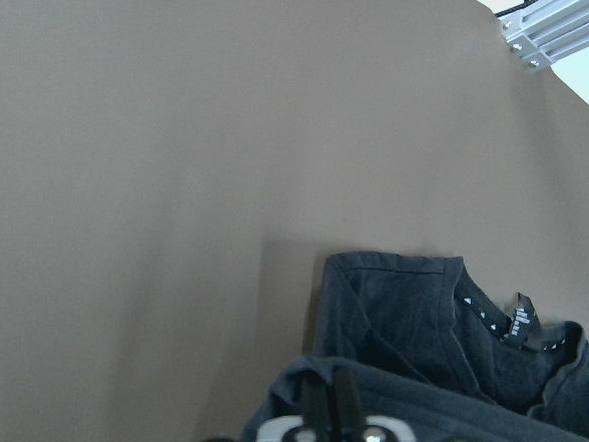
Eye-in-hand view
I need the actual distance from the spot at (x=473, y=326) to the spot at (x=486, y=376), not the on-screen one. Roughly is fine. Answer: roughly 41 mm
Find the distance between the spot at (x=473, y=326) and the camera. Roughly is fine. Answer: roughly 381 mm
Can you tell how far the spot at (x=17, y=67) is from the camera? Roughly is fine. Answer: roughly 240 mm
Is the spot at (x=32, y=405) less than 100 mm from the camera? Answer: no
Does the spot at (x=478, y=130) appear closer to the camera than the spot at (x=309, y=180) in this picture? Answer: no
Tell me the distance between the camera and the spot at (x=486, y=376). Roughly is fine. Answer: roughly 377 mm
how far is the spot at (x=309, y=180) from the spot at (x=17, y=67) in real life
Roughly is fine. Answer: roughly 184 mm
